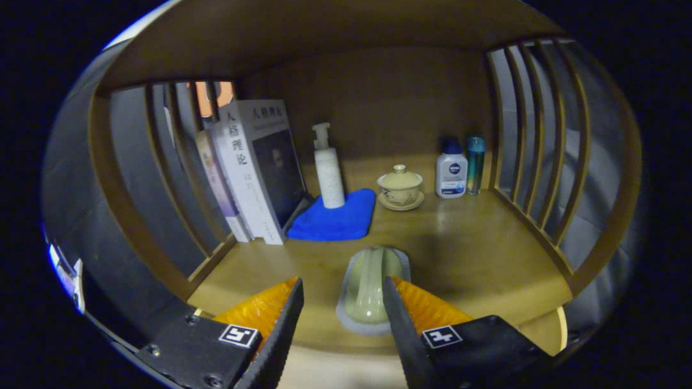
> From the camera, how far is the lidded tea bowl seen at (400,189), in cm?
33.6 cm.
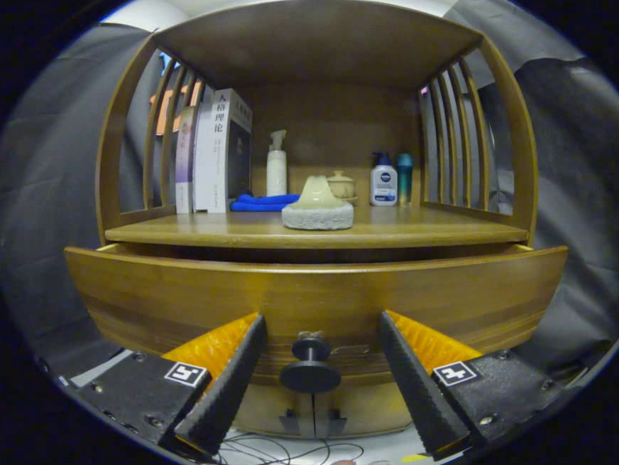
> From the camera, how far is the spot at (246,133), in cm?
45.3 cm.
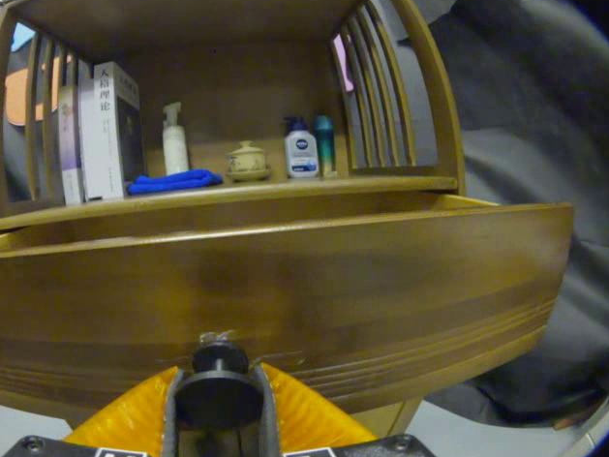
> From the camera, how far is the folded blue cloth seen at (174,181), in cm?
44.7 cm.
